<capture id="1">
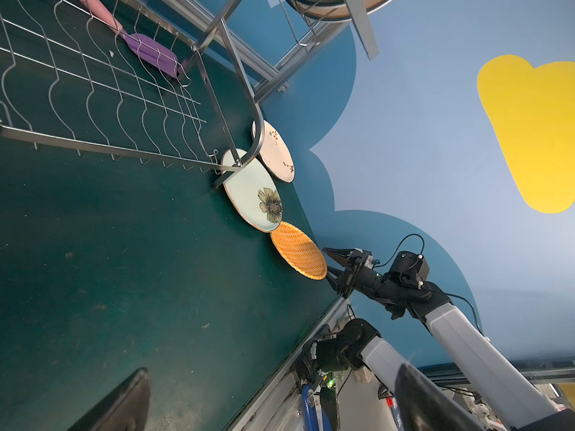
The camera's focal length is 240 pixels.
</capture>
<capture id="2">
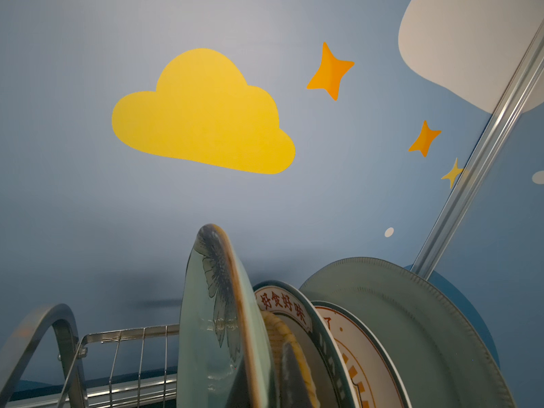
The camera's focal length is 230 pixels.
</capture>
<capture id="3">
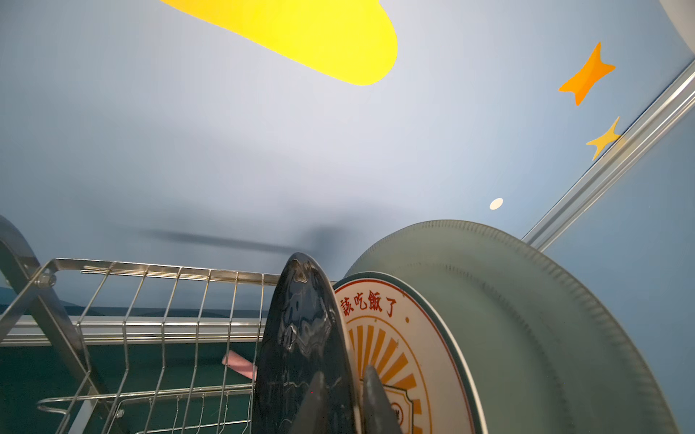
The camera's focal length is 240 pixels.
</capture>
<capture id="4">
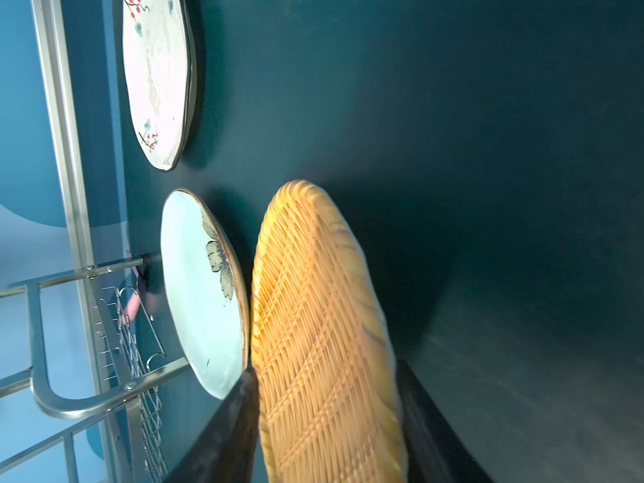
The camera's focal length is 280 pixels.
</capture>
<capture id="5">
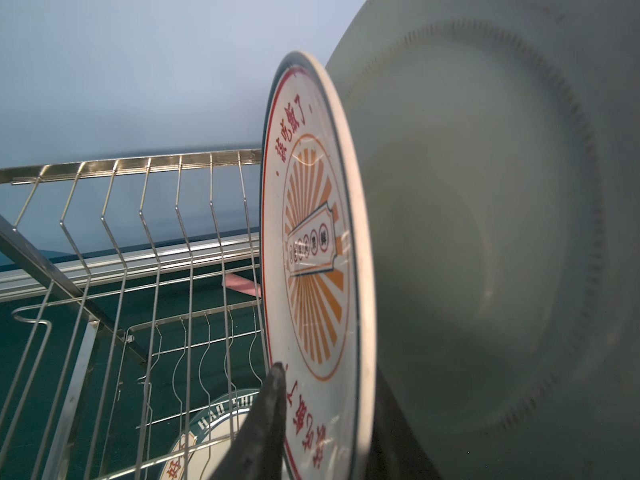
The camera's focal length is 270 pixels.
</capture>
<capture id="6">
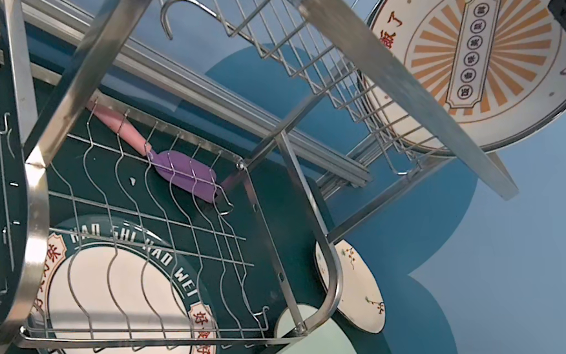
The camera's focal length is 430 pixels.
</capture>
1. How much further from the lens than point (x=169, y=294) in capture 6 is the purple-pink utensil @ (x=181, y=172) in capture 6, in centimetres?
13.3
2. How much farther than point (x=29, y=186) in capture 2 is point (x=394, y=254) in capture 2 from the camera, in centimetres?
33.5
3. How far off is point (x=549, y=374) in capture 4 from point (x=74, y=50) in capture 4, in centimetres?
63.6
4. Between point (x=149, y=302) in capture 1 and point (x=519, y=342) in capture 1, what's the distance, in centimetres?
88.2
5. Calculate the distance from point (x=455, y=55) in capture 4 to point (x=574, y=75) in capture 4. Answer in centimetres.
3.9
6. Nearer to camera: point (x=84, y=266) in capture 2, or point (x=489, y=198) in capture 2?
point (x=84, y=266) in capture 2
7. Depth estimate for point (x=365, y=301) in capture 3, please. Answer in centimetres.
18.2
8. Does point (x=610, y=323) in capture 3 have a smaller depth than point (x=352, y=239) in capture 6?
yes
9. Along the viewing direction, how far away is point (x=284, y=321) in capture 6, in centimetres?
55.8
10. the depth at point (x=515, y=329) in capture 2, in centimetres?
46.3
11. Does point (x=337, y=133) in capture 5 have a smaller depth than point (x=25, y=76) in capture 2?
yes
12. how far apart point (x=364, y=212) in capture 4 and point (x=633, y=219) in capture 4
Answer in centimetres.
9.5
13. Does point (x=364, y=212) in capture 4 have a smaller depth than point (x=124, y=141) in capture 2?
yes
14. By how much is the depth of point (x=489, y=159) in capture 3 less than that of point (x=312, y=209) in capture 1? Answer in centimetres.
47.2
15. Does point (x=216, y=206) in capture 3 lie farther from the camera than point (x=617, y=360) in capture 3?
yes
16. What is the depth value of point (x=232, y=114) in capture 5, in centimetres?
34.5
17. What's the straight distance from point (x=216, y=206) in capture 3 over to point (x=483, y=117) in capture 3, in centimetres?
38.7
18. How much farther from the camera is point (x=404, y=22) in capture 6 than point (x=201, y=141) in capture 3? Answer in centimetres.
15.3
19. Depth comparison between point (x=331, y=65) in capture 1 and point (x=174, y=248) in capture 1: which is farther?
point (x=331, y=65) in capture 1
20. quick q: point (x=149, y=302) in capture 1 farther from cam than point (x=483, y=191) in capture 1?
no
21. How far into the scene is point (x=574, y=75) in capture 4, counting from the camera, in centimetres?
8.4
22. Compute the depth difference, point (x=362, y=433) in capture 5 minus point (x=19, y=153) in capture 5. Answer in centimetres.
-24.0
